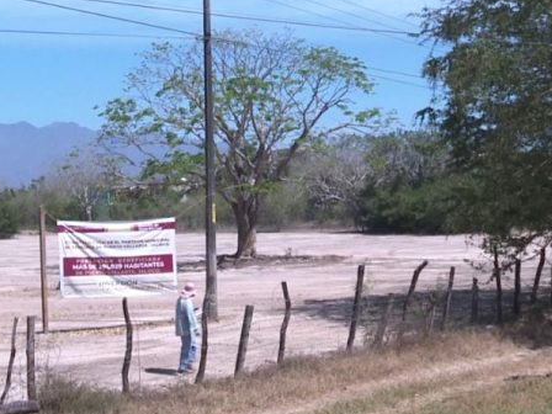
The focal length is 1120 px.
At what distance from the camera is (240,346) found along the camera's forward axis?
50.6ft

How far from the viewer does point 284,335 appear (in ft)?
53.1

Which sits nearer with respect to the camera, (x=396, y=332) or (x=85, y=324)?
(x=396, y=332)

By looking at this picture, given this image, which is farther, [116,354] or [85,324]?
[85,324]

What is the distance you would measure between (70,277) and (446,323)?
695 cm

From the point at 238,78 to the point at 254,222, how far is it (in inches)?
295

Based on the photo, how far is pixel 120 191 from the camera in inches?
1832

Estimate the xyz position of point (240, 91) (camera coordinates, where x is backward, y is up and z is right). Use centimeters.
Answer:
(-4517, 465, -141)

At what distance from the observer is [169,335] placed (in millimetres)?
22921

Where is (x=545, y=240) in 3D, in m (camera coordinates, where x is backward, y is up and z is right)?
(-25.35, -0.73, 5.90)

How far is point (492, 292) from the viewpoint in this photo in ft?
104

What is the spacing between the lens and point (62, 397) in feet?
41.5

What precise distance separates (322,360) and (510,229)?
898 cm

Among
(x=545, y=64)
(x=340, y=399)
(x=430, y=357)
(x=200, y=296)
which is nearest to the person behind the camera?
(x=340, y=399)

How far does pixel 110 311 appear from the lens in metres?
29.2

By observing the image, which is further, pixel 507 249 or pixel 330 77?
pixel 330 77

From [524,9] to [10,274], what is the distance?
3035cm

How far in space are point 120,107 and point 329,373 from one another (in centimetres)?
3190

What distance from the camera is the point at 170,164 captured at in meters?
45.3

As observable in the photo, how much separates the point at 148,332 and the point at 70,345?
2745mm

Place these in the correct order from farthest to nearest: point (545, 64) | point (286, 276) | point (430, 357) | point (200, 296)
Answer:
point (286, 276) → point (200, 296) → point (545, 64) → point (430, 357)

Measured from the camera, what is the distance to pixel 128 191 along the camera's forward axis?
46.8 m

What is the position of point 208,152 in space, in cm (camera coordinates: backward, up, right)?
(-2501, 122, -150)
